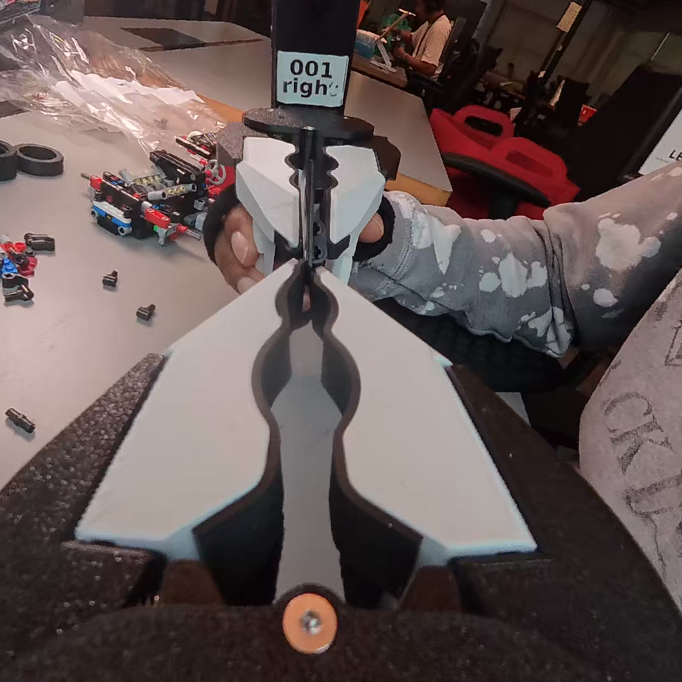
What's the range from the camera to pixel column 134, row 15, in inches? Approximately 129.7 inches
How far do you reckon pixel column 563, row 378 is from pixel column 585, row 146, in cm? Approximately 107.7 centimetres
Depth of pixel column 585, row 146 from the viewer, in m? Approximately 1.269 metres
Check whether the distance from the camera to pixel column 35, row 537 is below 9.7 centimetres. Yep
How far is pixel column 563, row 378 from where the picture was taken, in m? Approximately 0.450 metres
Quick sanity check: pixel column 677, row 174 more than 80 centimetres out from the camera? Nope
